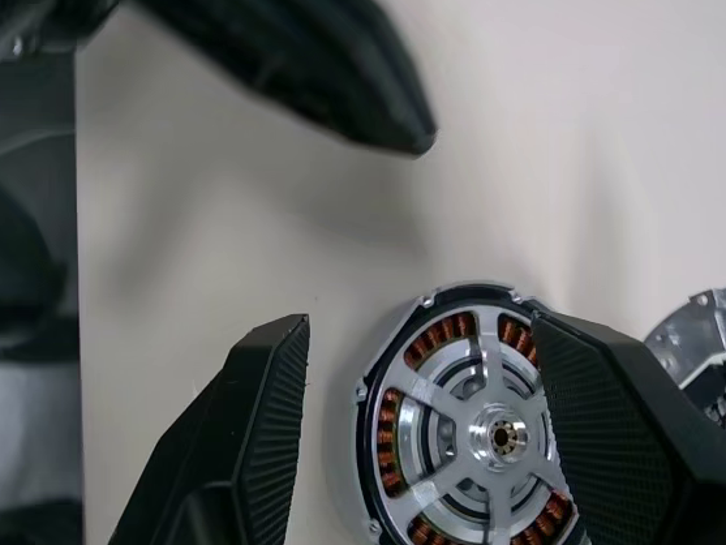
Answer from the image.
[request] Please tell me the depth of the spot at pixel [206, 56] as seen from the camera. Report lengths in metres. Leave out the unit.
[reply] 0.100
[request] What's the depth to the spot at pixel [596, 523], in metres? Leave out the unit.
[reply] 0.077
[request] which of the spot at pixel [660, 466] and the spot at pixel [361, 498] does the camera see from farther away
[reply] spot at pixel [361, 498]
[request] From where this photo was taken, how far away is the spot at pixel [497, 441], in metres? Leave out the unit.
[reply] 0.152
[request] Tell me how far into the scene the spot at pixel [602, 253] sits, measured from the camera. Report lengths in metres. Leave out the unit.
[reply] 0.221
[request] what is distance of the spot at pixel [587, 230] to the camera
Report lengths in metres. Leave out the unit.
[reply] 0.221
